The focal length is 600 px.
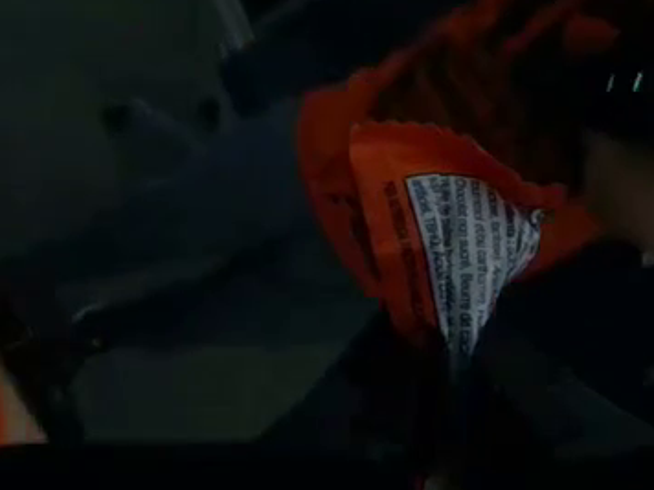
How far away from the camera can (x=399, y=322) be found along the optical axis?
0.088 meters

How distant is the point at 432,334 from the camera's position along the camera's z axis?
0.089 metres

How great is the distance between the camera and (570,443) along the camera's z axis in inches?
2.21

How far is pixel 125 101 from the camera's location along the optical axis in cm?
175.2

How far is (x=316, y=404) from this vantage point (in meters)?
0.066

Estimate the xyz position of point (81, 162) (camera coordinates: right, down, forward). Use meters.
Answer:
(-0.623, -0.212, 1.571)

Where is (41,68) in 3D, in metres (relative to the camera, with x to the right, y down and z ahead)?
(-0.732, -0.455, 1.580)

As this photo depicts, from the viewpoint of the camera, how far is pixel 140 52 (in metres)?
1.866

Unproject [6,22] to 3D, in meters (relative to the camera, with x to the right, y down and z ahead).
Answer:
(-0.809, -0.564, 1.555)

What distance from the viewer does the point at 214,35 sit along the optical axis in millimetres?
2162

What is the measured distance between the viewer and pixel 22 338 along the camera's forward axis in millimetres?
445

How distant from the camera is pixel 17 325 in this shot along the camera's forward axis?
1.453 ft

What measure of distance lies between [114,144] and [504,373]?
1730 millimetres

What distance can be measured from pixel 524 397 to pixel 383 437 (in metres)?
0.019
